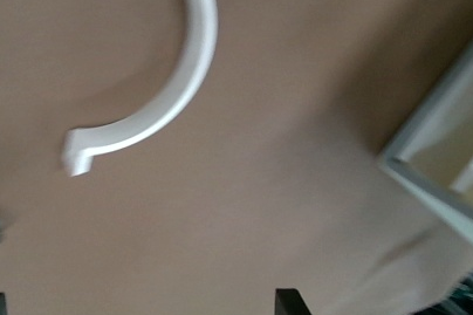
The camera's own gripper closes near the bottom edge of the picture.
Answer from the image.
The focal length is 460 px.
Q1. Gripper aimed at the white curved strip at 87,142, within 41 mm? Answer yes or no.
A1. no

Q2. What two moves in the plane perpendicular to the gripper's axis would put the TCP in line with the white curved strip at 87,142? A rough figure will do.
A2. It's 51 mm left and 38 mm up in the gripper's frame.

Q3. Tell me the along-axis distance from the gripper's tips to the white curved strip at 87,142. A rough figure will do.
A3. 166 mm ahead.

